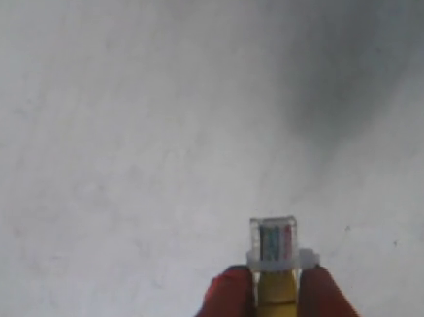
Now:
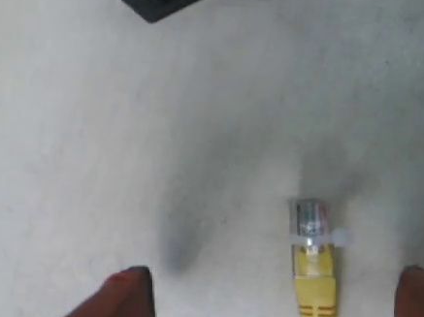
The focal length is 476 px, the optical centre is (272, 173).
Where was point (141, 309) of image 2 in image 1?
on the gripper
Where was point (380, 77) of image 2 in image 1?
[320, 29]
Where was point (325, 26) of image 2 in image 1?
out of view
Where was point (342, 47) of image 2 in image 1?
[288, 3]
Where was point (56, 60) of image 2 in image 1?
[36, 13]
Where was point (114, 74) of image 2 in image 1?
[89, 25]
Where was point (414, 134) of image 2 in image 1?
[347, 78]
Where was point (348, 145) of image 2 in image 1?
[293, 88]
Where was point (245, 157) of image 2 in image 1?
[207, 99]
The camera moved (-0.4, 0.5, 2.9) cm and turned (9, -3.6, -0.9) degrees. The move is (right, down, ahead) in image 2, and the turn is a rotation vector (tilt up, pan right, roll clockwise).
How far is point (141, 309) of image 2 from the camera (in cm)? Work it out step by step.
Same point in image 1: it moves with the camera, so can't triangulate
Depth ≈ 10.6 cm
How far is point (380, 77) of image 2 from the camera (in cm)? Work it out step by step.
Same point in image 1: (320, 29)
Lens distortion: small
Without the rotation = (320, 29) rotated by (-9, 3.6, 0.9) degrees = (350, 108)
Parallax in y = 108 - 77 = 31 px
Pixels from centre = 108 - 173 = -65 px
Depth = (focal length × move down - pixels from centre × move ahead) / parallax = (476 × 0.5 - (-65) × 2.9) / 31 = (238 - (-188.5)) / 31 = 426.5 / 31 = 13.8 cm
